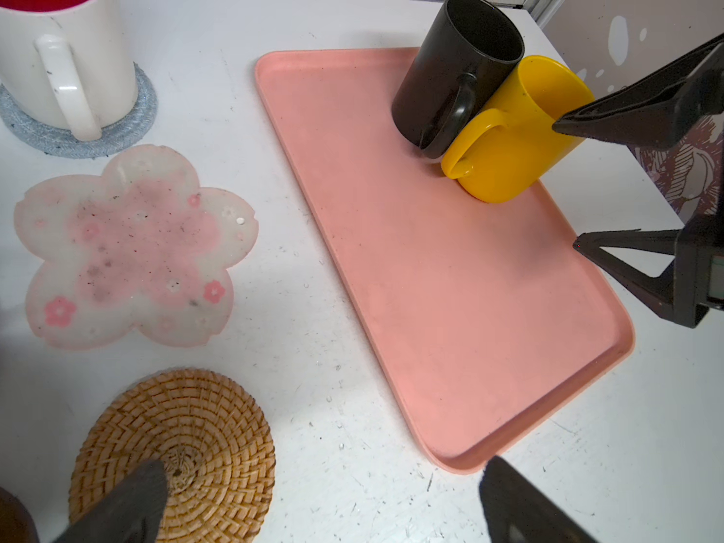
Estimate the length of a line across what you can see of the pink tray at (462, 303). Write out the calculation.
Actual span ≈ 38.5 cm
Edges: (307, 51), (548, 417)
Apparent span = sqrt((548 - 307)^2 + (417 - 51)^2) = 438 px
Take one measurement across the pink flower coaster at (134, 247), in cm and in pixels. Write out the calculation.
Actual span ≈ 13.7 cm
Edges: (134, 146), (139, 329)
Apparent span = sqrt((139 - 134)^2 + (329 - 146)^2) = 183 px
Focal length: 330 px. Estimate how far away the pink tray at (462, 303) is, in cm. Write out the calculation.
Depth = focal length * actual span / apparent span = 330 * 38.5 / 438 = 29.0 cm
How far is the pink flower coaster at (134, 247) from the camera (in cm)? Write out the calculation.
Depth = focal length * actual span / apparent span = 330 * 13.7 / 183 = 24.7 cm
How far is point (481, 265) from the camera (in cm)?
30.8
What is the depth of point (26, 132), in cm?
23.6
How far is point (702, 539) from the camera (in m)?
0.27
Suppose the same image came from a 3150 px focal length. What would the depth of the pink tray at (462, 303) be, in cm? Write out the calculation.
Depth = focal length * actual span / apparent span = 3150 * 38.5 / 438 = 276.9 cm
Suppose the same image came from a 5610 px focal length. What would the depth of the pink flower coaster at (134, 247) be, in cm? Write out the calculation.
Depth = focal length * actual span / apparent span = 5610 * 13.7 / 183 = 420.0 cm
